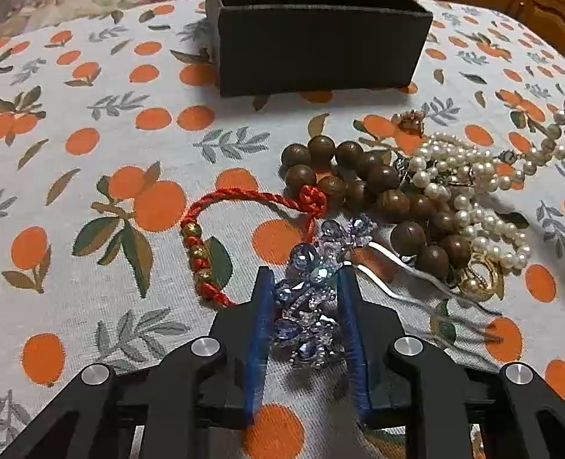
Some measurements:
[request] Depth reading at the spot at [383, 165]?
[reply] 5.8 inches
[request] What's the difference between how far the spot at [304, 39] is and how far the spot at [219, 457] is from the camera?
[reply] 3.0 inches
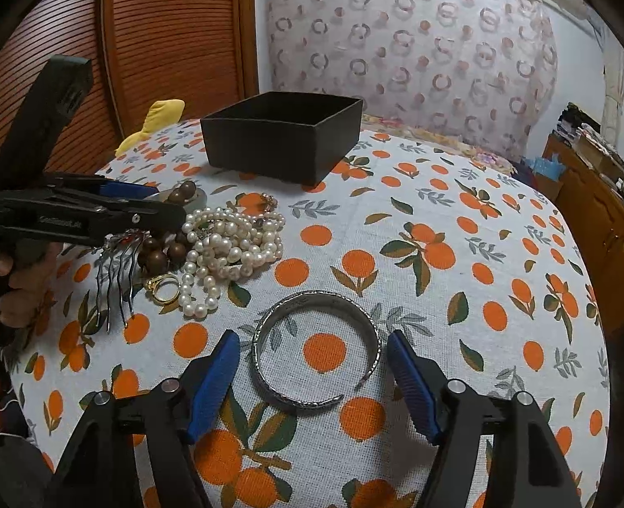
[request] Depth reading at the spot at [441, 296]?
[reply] 5.5 inches
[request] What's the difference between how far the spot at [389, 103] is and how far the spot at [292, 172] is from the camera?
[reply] 58.6 inches
